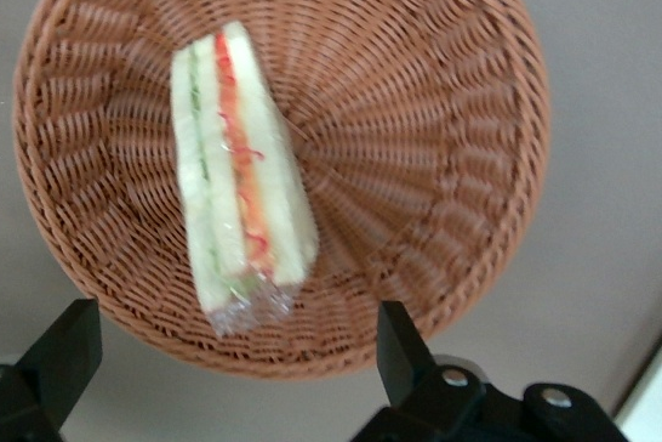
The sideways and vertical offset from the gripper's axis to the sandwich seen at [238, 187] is 0.5 centimeters left and 2.9 centimeters up.
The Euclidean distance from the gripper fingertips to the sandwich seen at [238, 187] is 6.4 centimeters.
